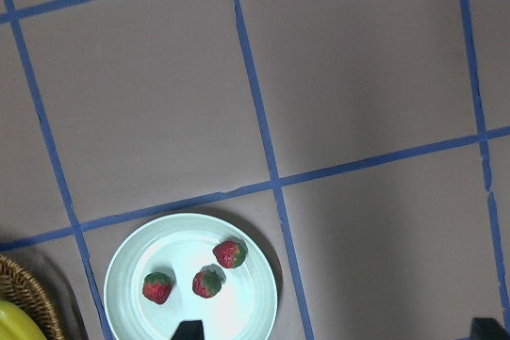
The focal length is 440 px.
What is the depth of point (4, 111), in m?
0.491
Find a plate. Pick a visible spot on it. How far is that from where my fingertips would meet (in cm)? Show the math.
Where the fingertips would meet: at (336, 331), depth ≈ 15.9 cm
Plate: at (174, 245), depth ≈ 50.7 cm
Ahead = object depth - fingertip depth = 50.7 - 15.9 = 34.8 cm
Right of the fingertips ≈ -16.1 cm
Down from the fingertips ≈ -1.4 cm
Total distance = √(ahead² + right² + down²) = √(34.8² + (-16.1)² + (-1.4)²) = 38.4 cm
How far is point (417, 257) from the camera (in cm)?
51.9
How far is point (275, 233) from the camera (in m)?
0.514
